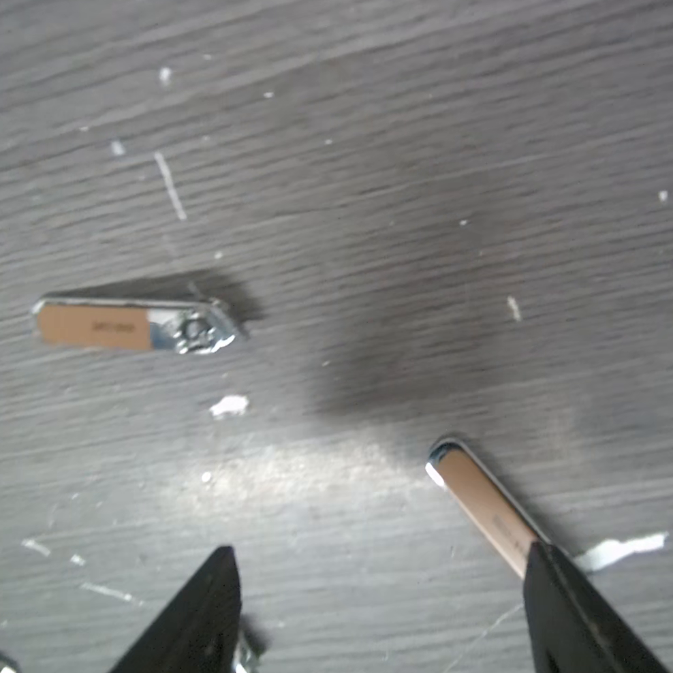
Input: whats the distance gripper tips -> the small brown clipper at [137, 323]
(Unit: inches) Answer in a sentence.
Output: The gap from the gripper tips to the small brown clipper at [137, 323] is around 3.6 inches.
